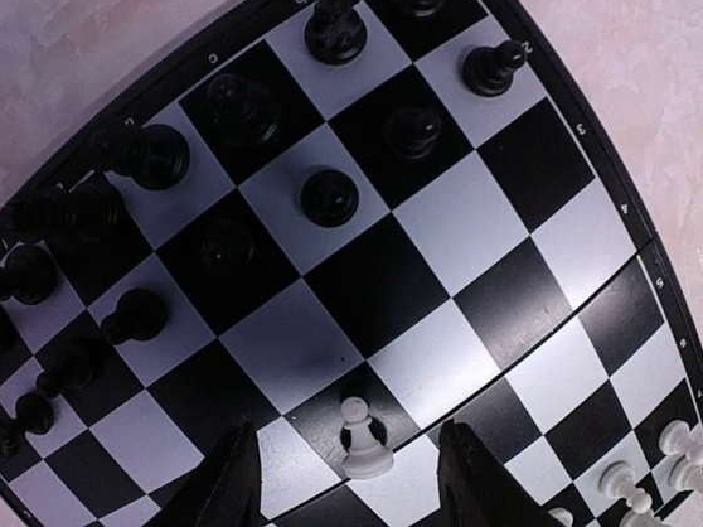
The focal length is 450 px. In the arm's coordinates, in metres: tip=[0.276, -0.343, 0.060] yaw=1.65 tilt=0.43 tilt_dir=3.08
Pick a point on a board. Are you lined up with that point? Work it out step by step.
Board: pixel (497, 288)
Going straight down, the gripper lands at: (340, 389)
Gap right in the image ≈ 0.048 m
Gap up in the image ≈ 0.029 m
Image right, in the arm's axes = (cos(yaw), sin(yaw)) = (cos(1.65), sin(1.65)) = (-0.079, 0.997)
Image up, in the arm's axes = (-sin(yaw), cos(yaw)) = (-0.997, -0.079)
Move = gap right × image right + gap up × image up = 0.048 × (-0.079, 0.997) + 0.029 × (-0.997, -0.079) = (-0.033, 0.046) m
New position = tip + move = (0.276, -0.343) + (-0.033, 0.046) = (0.243, -0.297) m
Distance to move = √((-0.033)² + 0.046²) = 0.057 m
Lined up (within 0.02 m)? 0.057 ≥ 0.02, so no
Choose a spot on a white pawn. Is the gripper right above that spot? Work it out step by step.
White pawn: pixel (368, 460)
Going straight down, the gripper lands at: (340, 389)
Gap right in the image ≈ 0.007 m
Gap up in the image ≈ -0.020 m
Image right, in the arm's axes = (cos(yaw), sin(yaw)) = (cos(1.65), sin(1.65)) = (-0.079, 0.997)
Image up, in the arm's axes = (-sin(yaw), cos(yaw)) = (-0.997, -0.079)
Move = gap right × image right + gap up × image up = 0.007 × (-0.079, 0.997) + (-0.020) × (-0.997, -0.079) = (0.019, 0.009) m
New position = tip + move = (0.276, -0.343) + (0.019, 0.009) = (0.295, -0.334) m
Distance to move = √(0.019² + 0.009²) = 0.021 m
Lined up (within 0.02 m)? 0.021 ≥ 0.02, so no
